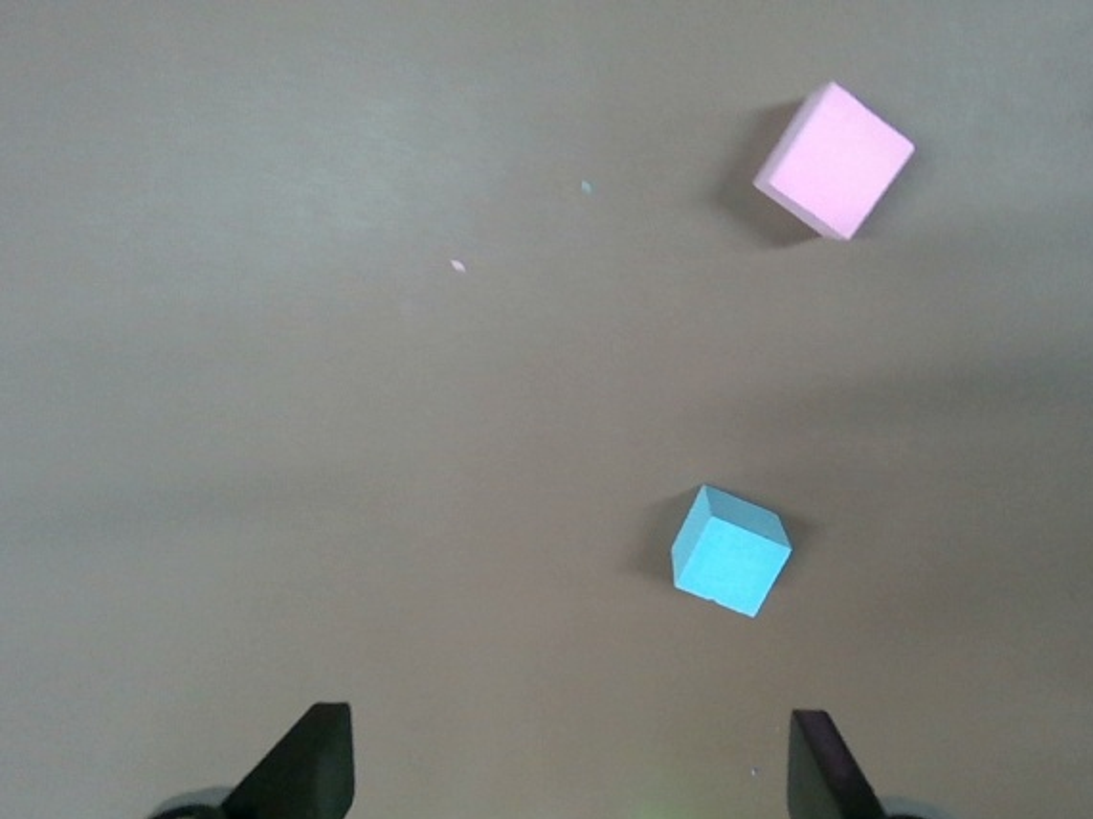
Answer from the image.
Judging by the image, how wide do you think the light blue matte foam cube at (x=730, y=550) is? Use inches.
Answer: 2.9
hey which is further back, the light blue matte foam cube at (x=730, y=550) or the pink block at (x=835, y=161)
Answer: light blue matte foam cube
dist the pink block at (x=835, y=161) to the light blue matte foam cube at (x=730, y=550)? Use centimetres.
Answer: 24.8
